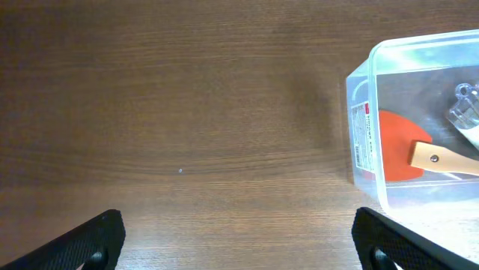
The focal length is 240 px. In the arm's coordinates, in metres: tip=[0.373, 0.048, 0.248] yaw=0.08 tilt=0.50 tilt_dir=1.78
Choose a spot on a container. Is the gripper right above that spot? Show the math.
Container: pixel (405, 82)
Where the gripper would land: (251, 165)
Gap right in the image ≈ 0.216 m
Gap up in the image ≈ 0.122 m
Image right, in the arm's axes = (cos(yaw), sin(yaw)) = (cos(0.08), sin(0.08)) = (0.997, 0.080)
Image up, in the arm's axes = (-sin(yaw), cos(yaw)) = (-0.080, 0.997)
Move = gap right × image right + gap up × image up = 0.216 × (0.997, 0.080) + 0.122 × (-0.080, 0.997) = (0.206, 0.139) m
New position = tip + move = (0.373, 0.048) + (0.206, 0.139) = (0.579, 0.187) m
Distance to move = √(0.206² + 0.139²) = 0.249 m
Lined up (within 0.02 m)? 0.249 ≥ 0.02, so no
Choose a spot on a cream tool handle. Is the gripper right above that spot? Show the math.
Cream tool handle: pixel (435, 158)
Where the gripper would land: (251, 165)
Gap right in the image ≈ 0.247 m
Gap up in the image ≈ 0.015 m
Image right, in the arm's axes = (cos(yaw), sin(yaw)) = (cos(0.08), sin(0.08)) = (0.997, 0.080)
Image up, in the arm's axes = (-sin(yaw), cos(yaw)) = (-0.080, 0.997)
Move = gap right × image right + gap up × image up = 0.247 × (0.997, 0.080) + 0.015 × (-0.080, 0.997) = (0.245, 0.035) m
New position = tip + move = (0.373, 0.048) + (0.245, 0.035) = (0.618, 0.083) m
Distance to move = √(0.245² + 0.035²) = 0.247 m
Lined up (within 0.02 m)? 0.247 ≥ 0.02, so no
